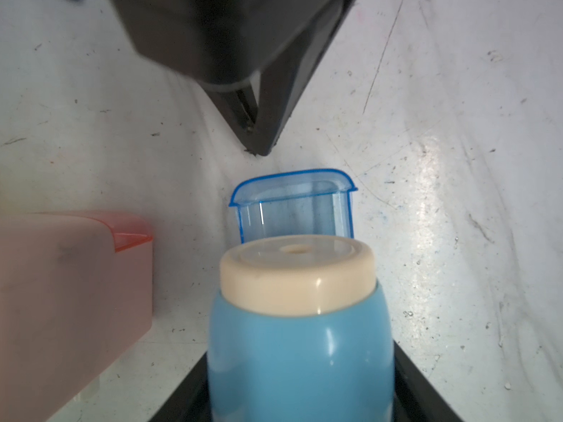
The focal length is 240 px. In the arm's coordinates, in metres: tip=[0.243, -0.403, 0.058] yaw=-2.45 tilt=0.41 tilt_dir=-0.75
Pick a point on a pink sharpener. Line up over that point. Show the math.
Pink sharpener: at (33, 293)
Going straight down, the gripper lands at: (294, 300)
Error right in the picture ~ -0.081 m
Error up in the picture ~ 0.027 m
Picture right, in the arm's axes = (cos(yaw), sin(yaw)) = (cos(-2.45), sin(-2.45)) = (-0.770, -0.638)
Picture up, in the arm's axes = (-sin(yaw), cos(yaw)) = (0.638, -0.770)
Move = error right * picture right + error up * picture up = -0.081 * (-0.770, -0.638) + 0.027 * (0.638, -0.770) = (0.080, 0.031) m
Target = tip + move = (0.243, -0.403) + (0.080, 0.031) = (0.323, -0.372) m
Distance to move = sqrt(0.080**2 + 0.031**2) = 0.086 m
Lined up before the move (within 0.02 m)? 0.086 >= 0.02, so no
